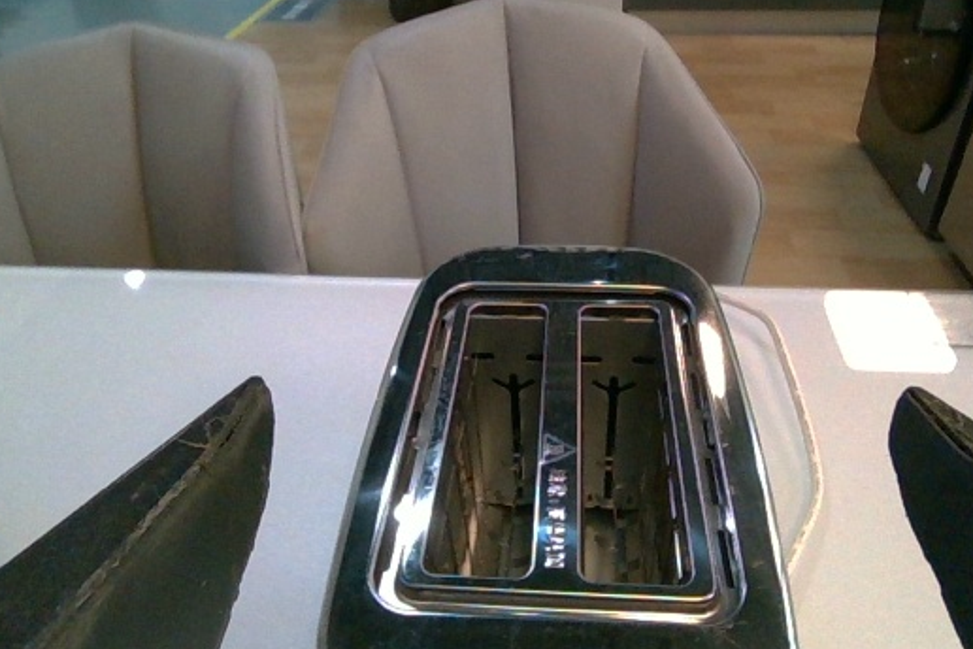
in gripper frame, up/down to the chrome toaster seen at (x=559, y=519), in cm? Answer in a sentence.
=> The vertical component of the chrome toaster seen at (x=559, y=519)'s offset from the gripper axis, in the wrist image, is 14.3 centimeters down.
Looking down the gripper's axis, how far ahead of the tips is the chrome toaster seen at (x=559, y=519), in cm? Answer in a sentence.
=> The approach depth from the fingertips to the chrome toaster seen at (x=559, y=519) is about 10.0 centimeters.
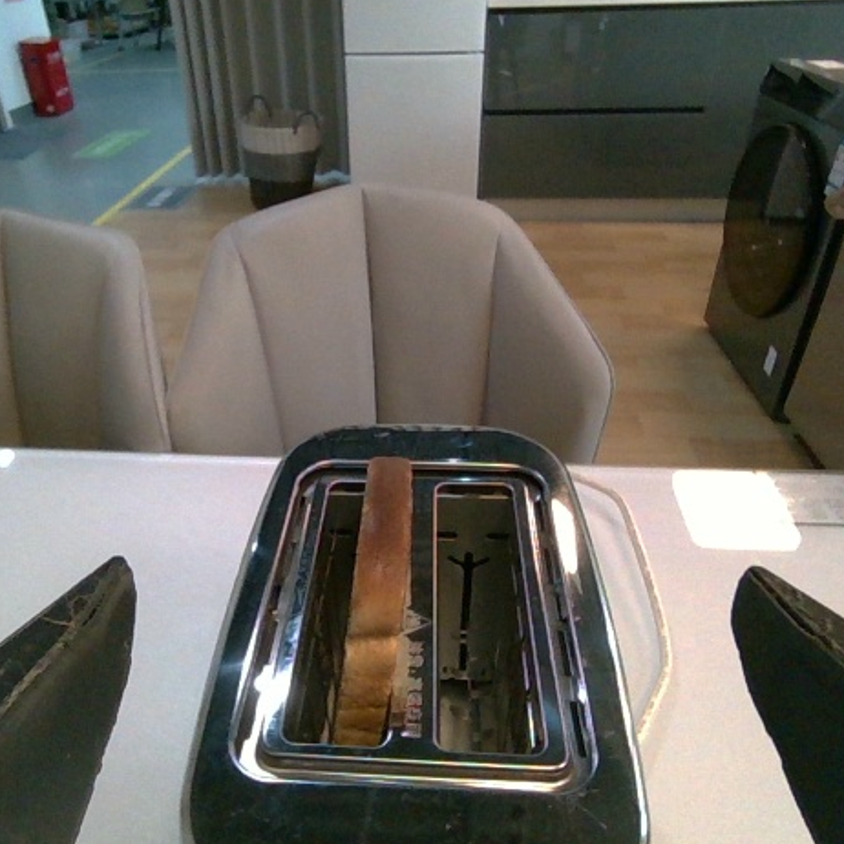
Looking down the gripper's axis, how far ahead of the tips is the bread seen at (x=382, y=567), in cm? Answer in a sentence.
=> The approach depth from the fingertips to the bread seen at (x=382, y=567) is about 12.5 centimeters.
